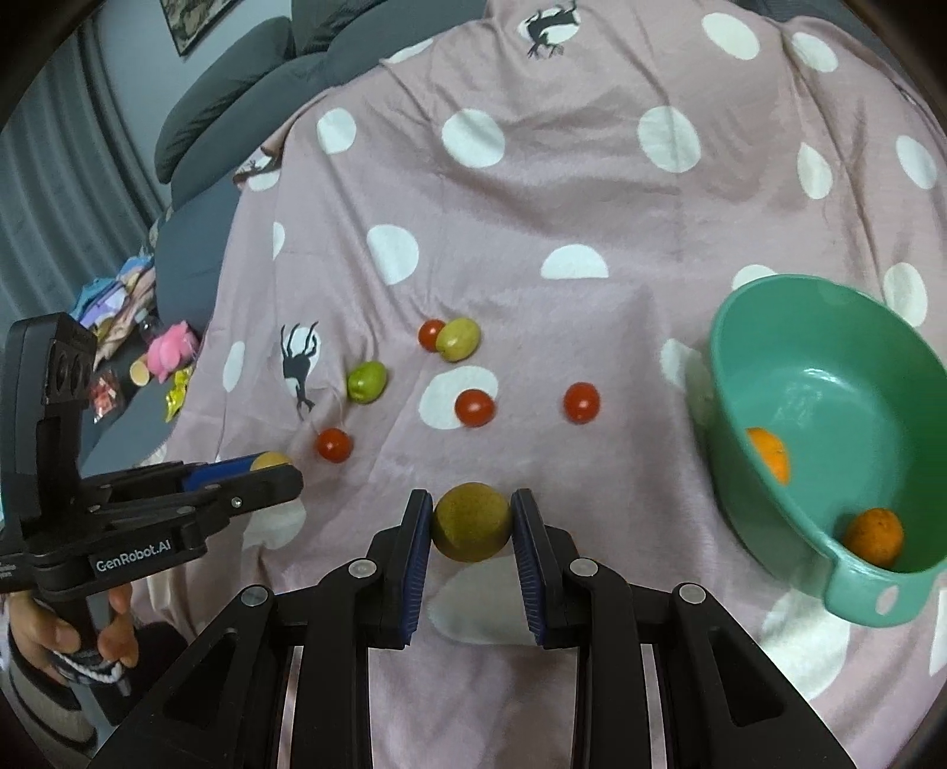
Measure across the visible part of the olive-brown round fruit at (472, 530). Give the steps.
Real size ≈ 2.6 cm
Edges: (472, 482), (472, 564)
Size in pixels = 564 - 482 = 82 px
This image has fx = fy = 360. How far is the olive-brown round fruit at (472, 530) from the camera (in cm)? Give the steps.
Depth = focal length * real size / size in pixels = 360 * 2.6 / 82 = 11.4 cm
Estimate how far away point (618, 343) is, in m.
0.262
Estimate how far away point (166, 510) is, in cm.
9.5
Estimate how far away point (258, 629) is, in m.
0.054
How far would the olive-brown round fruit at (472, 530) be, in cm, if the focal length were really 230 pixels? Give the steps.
Depth = focal length * real size / size in pixels = 230 * 2.6 / 82 = 7.3 cm
